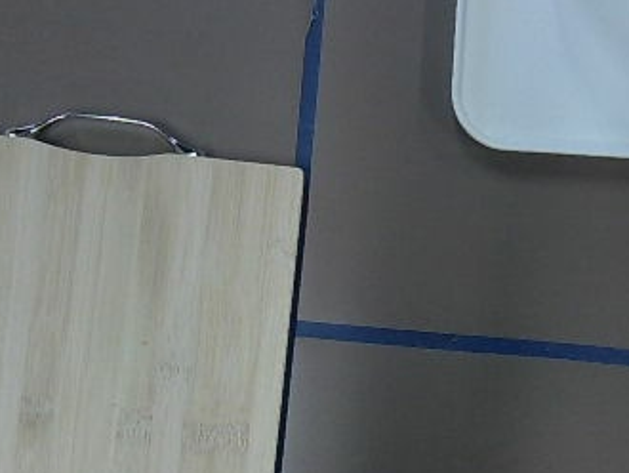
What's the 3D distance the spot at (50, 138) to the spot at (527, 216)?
~28.8 cm
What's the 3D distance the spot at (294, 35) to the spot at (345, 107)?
~5.3 cm
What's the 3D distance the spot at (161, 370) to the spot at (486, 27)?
~28.1 cm
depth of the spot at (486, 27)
About 54.0 cm.
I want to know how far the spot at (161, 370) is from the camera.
That's 51.7 cm.
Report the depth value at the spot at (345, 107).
Depth: 53.9 cm.
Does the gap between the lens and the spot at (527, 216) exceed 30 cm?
yep
